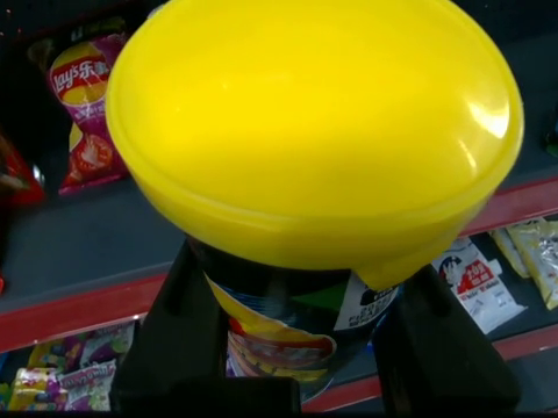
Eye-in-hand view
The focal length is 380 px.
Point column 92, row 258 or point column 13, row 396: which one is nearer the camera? Closer: point column 92, row 258
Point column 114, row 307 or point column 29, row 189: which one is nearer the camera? Closer: point column 114, row 307
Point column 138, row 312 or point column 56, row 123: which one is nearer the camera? Closer: point column 138, row 312
